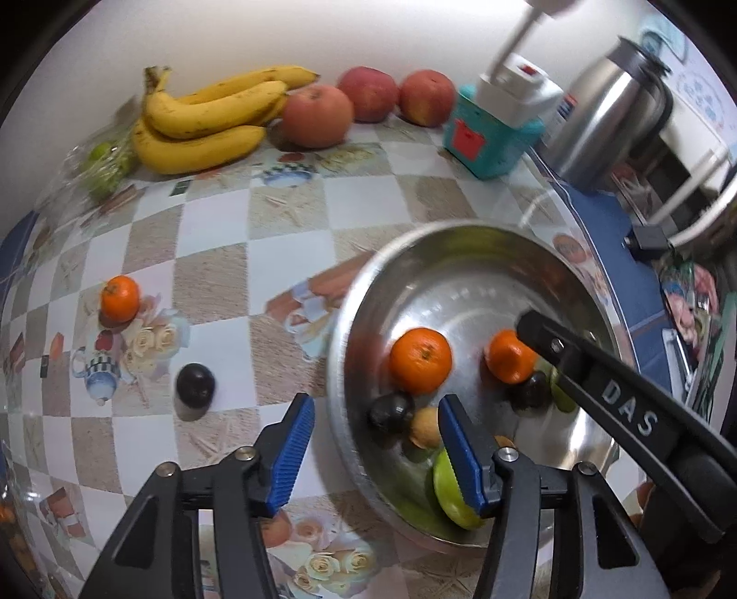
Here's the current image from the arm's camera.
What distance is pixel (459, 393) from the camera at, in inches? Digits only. 7.1
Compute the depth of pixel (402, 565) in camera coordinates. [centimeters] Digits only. 13.6
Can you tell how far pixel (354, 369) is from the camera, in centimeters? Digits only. 15.8
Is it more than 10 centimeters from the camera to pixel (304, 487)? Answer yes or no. yes
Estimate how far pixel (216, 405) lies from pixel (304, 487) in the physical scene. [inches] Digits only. 3.0
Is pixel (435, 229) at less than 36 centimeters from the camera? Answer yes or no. yes
